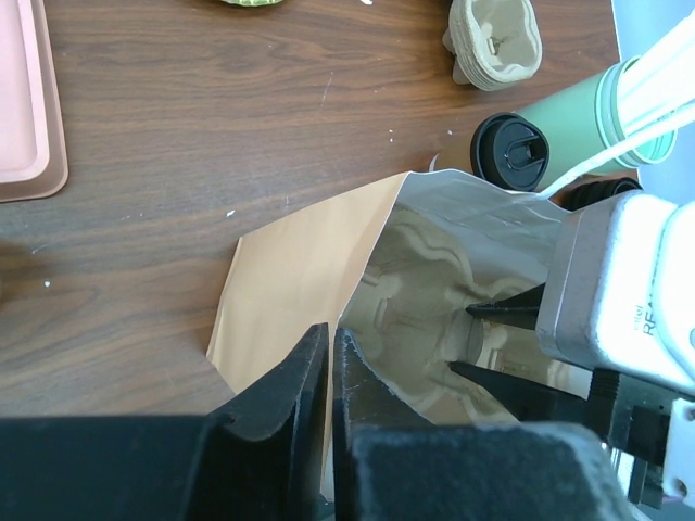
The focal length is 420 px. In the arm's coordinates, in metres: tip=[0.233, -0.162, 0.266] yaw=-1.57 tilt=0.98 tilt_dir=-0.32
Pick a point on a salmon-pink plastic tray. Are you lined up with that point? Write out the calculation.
Salmon-pink plastic tray: pixel (33, 138)
Going straight down, the gripper lands at: (220, 308)
Offset right in the picture ≈ -0.135 m
Offset up in the picture ≈ 0.122 m
Picture right, in the arm's axes = (cos(yaw), sin(yaw)) = (cos(-1.57), sin(-1.57)) = (0.001, -1.000)
Picture up, in the arm's axes = (-sin(yaw), cos(yaw)) = (1.000, 0.001)
Move = offset right · picture right + offset up · picture up = -0.135 · (0.001, -1.000) + 0.122 · (1.000, 0.001) = (0.122, 0.135) m
New position = tip + move = (0.233, -0.162) + (0.122, 0.135) = (0.355, -0.027) m
Distance to move = √(0.122² + 0.135²) = 0.182 m
Lined up (within 0.02 m)? 0.182 ≥ 0.02, so no
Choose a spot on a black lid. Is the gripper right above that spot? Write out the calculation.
Black lid: pixel (510, 151)
Going straight down, the gripper lands at: (220, 308)
Offset right in the picture ≈ 0.250 m
Offset up in the picture ≈ 0.151 m
Picture right, in the arm's axes = (cos(yaw), sin(yaw)) = (cos(-1.57), sin(-1.57)) = (0.001, -1.000)
Picture up, in the arm's axes = (-sin(yaw), cos(yaw)) = (1.000, 0.001)
Move = offset right · picture right + offset up · picture up = 0.250 · (0.001, -1.000) + 0.151 · (1.000, 0.001) = (0.151, -0.250) m
New position = tip + move = (0.233, -0.162) + (0.151, -0.250) = (0.384, -0.412) m
Distance to move = √(0.151² + (-0.250)²) = 0.292 m
Lined up (within 0.02 m)? 0.292 ≥ 0.02, so no
